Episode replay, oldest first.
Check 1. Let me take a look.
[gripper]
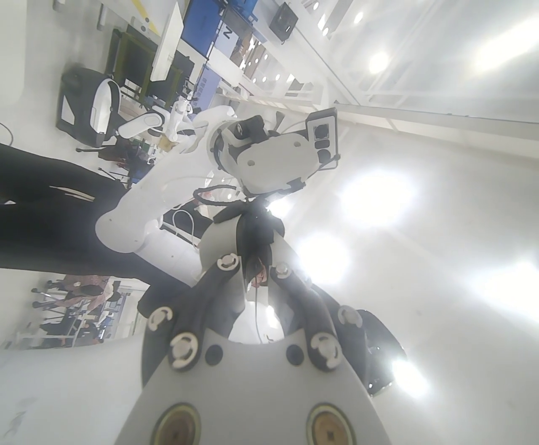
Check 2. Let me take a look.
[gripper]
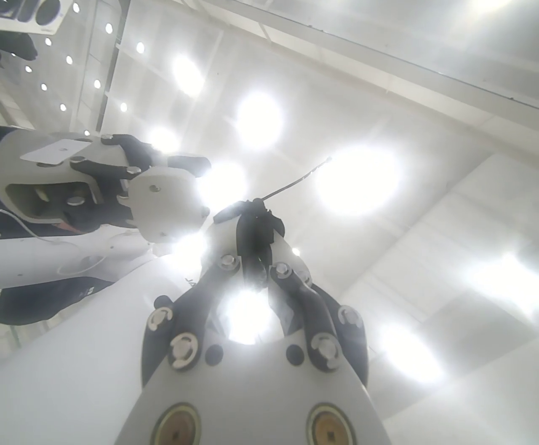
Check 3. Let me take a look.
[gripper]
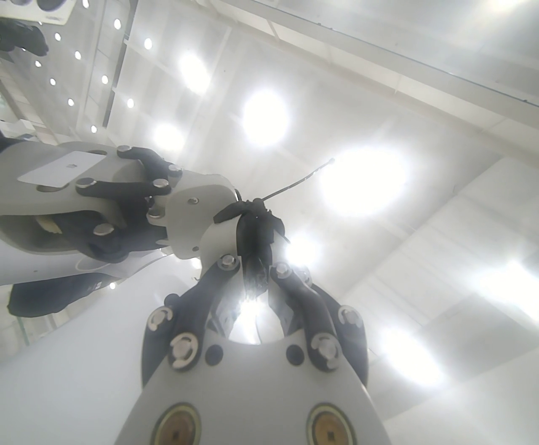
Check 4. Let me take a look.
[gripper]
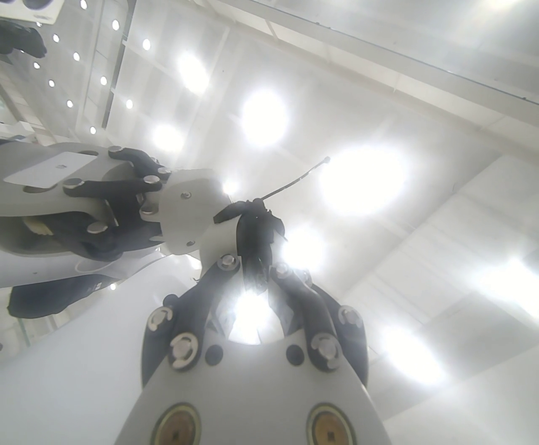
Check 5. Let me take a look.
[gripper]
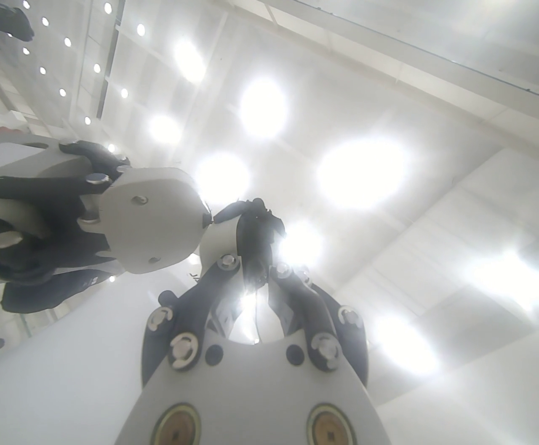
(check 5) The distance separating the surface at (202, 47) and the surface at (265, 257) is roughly 6.97 metres.
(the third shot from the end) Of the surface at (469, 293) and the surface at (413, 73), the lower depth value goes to the surface at (413, 73).
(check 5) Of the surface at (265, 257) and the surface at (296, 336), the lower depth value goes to the surface at (296, 336).
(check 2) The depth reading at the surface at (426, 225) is 4.43 metres.
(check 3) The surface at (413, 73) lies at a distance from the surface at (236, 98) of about 3.95 metres.
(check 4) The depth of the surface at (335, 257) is 5.41 metres.
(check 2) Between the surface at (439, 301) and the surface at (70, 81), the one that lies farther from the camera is the surface at (70, 81).
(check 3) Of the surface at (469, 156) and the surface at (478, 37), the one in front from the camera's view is the surface at (478, 37).
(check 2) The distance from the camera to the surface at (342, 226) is 5.21 metres.
